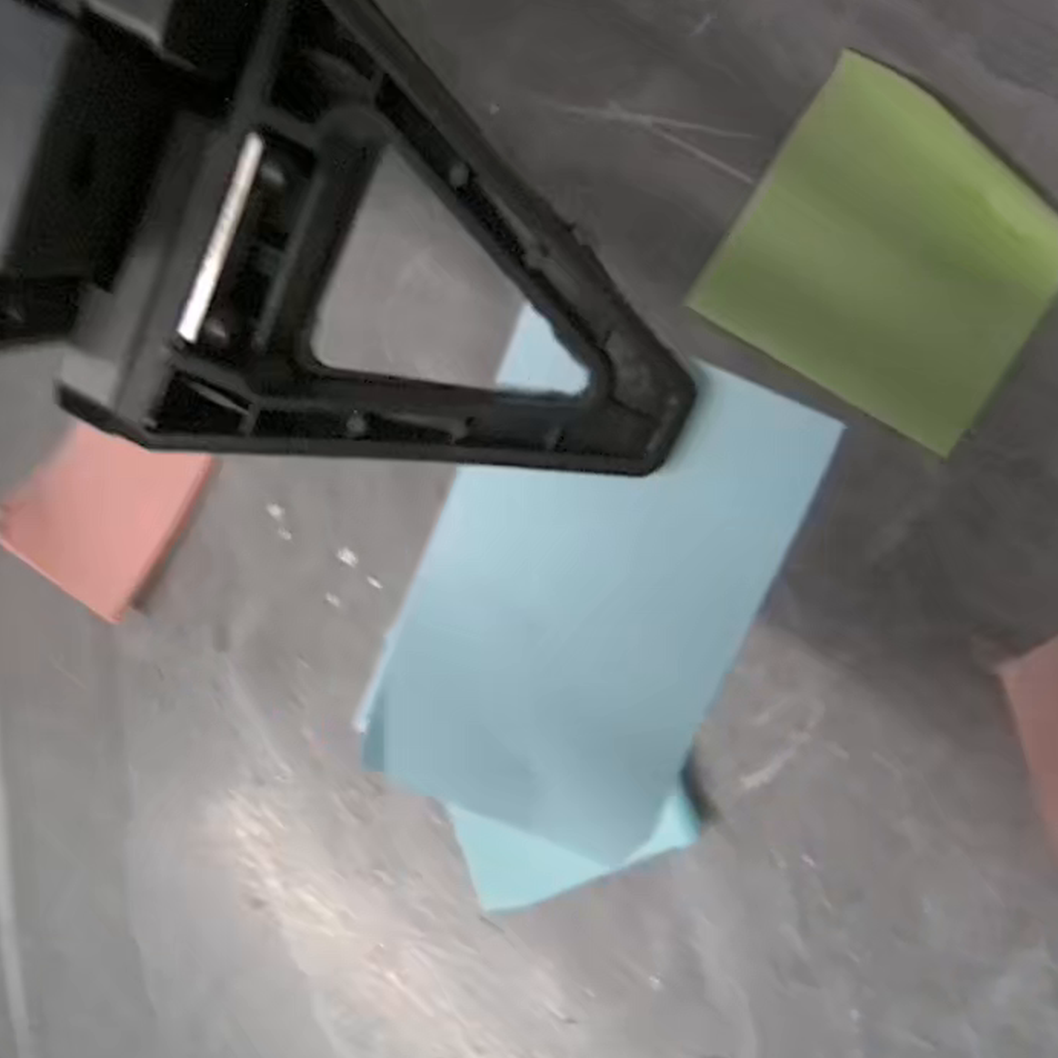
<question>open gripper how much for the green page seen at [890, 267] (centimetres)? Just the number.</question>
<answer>7.3</answer>
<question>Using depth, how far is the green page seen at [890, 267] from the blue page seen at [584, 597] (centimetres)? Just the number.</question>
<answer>15.5</answer>
